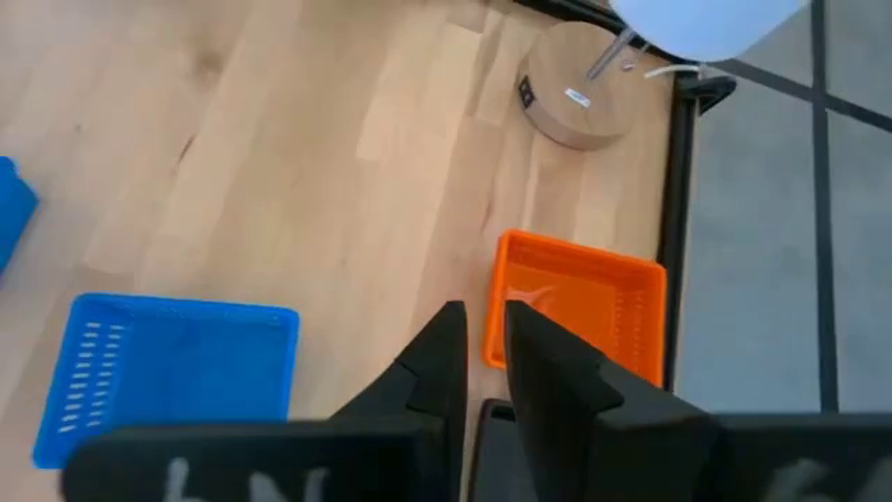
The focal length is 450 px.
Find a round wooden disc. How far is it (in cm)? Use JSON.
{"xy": [580, 109], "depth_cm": 47.7}
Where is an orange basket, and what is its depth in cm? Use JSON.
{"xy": [593, 287], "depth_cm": 45.1}
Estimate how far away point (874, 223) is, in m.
1.579
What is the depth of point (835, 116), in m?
1.653
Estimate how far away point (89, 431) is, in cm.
32.6
